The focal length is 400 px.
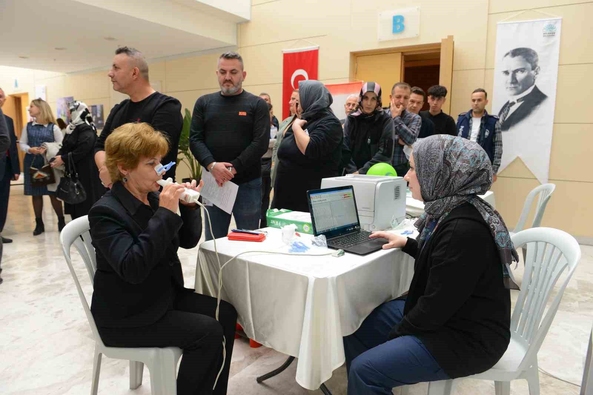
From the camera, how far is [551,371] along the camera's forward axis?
83.5 inches

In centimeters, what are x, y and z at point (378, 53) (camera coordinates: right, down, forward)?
(116, -204, 560)

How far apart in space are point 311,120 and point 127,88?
109 cm

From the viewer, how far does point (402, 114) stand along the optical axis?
3.88 meters

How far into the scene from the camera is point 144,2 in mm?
5469

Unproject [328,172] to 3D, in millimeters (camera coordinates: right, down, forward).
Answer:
(205, -162, 2566)

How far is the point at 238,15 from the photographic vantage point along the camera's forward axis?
6402 mm

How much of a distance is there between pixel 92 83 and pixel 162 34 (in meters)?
3.94

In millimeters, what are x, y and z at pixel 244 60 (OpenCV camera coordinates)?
(-880, -2325, 6742)

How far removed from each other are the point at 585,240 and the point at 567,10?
262cm

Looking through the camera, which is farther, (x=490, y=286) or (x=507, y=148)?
(x=507, y=148)

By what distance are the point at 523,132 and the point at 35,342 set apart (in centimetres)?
520

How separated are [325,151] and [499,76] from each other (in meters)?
3.53

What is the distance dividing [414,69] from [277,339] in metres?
8.57

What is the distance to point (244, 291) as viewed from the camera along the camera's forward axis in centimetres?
161

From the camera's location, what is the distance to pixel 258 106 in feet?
8.60

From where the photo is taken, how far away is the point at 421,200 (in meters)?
1.45

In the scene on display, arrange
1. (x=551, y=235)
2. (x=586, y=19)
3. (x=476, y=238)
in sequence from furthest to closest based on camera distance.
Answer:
(x=586, y=19) > (x=551, y=235) > (x=476, y=238)

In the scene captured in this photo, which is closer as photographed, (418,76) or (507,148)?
(507,148)

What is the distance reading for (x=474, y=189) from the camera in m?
1.30

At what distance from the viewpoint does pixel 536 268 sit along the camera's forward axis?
160 centimetres

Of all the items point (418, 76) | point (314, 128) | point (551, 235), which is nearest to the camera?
point (551, 235)
